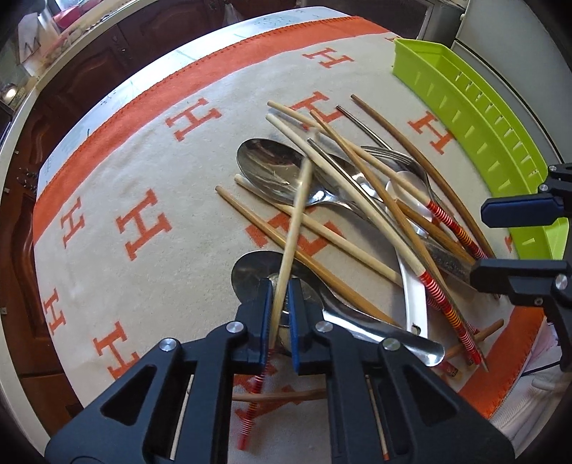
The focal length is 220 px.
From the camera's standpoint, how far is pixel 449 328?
11.2 cm

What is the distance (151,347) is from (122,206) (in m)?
0.119

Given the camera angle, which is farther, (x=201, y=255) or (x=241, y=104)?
(x=241, y=104)

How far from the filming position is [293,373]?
11.5 centimetres

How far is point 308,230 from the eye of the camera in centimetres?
14.2

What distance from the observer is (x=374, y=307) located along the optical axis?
12.1cm

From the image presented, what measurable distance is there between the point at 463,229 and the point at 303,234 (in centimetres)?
11.9

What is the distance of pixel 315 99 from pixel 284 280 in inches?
6.32

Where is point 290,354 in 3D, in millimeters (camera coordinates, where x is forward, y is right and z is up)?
(116, 6, -79)

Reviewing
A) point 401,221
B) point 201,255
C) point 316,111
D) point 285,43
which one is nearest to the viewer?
point 401,221

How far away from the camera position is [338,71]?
19.3 centimetres

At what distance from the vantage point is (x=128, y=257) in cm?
14.3

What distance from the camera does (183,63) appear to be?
0.749ft

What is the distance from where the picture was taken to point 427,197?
0.417 ft

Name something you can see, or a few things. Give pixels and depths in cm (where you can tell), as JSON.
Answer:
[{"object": "green tray", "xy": [464, 103]}, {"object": "metal spoon", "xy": [250, 271], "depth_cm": 12.6}, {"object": "orange-bordered cloth", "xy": [143, 178], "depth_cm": 16.4}, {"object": "pale chopstick", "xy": [296, 214], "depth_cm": 13.9}]

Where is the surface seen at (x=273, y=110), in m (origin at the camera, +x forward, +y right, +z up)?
(0.176, -0.006, 0.101)

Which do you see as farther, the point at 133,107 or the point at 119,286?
the point at 133,107

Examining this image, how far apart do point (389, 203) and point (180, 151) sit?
16.7cm
